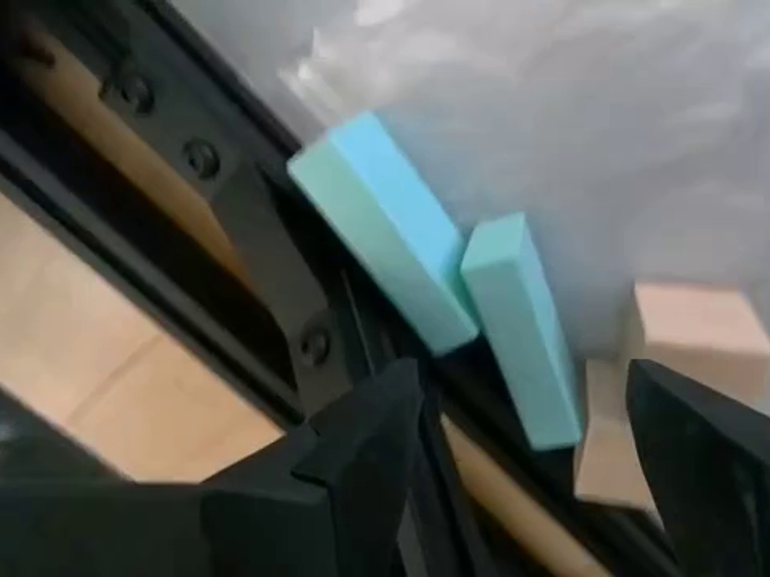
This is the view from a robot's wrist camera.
Split the photo with one vertical cut so the narrow light blue block at (353, 173) and the natural wood block at (697, 330) land in different parts: is the natural wood block at (697, 330) in the left or right part?
right
If this photo were turned upside down, which would then appear lower in it: the narrow light blue block at (353, 173) or the natural wood block at (697, 330)?
the narrow light blue block
Would choosing the narrow light blue block at (353, 173) be an error if the request was for whichever of the narrow light blue block at (353, 173) and the natural wood block at (697, 330) is further right in the image?
yes
